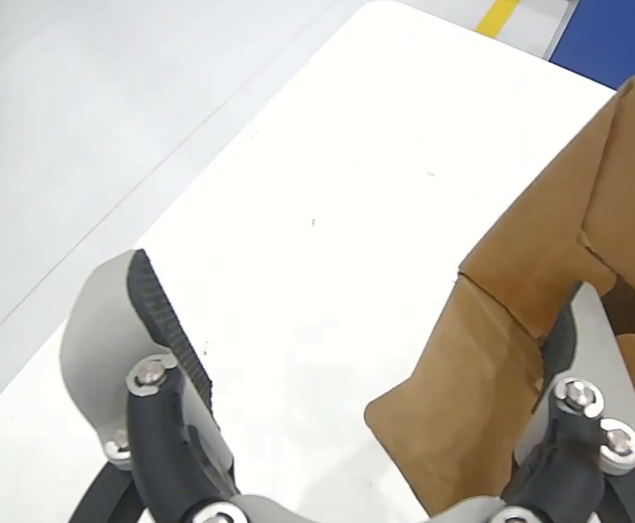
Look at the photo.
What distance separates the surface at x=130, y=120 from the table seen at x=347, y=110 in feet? Around 4.0 feet.
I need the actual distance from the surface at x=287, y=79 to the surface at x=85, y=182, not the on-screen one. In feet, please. Approximately 2.6 feet.
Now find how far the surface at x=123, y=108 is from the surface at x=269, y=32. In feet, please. It comes to 2.2 feet.
